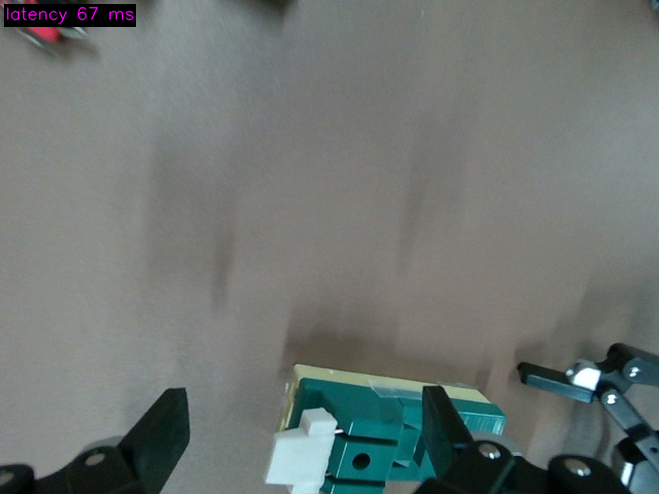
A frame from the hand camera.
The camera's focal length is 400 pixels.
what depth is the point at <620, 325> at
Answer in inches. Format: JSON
{"answer_in": 10.6}
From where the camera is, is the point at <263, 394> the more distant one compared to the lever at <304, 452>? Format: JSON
{"answer": true}
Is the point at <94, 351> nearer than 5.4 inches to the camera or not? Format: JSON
{"answer": false}
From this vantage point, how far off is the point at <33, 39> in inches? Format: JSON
{"answer_in": 6.4}
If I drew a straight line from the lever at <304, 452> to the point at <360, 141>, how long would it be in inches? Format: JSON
{"answer_in": 5.9}
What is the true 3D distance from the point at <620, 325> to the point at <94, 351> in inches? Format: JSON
{"answer_in": 12.6}
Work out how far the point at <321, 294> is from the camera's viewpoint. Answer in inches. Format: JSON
{"answer_in": 8.3}
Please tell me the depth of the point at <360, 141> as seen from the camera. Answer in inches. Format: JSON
{"answer_in": 8.0}
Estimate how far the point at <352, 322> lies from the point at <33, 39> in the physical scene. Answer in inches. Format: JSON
{"answer_in": 7.6}
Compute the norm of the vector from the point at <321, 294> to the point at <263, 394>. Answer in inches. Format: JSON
{"answer_in": 2.5}
